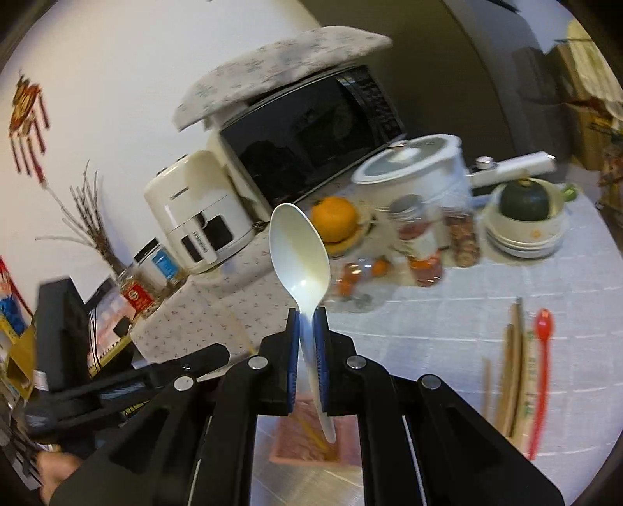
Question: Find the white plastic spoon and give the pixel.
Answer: (300, 249)

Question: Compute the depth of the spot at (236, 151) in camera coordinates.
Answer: Roughly 47.7cm.

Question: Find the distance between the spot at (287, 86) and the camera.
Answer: About 46.7cm from the camera.

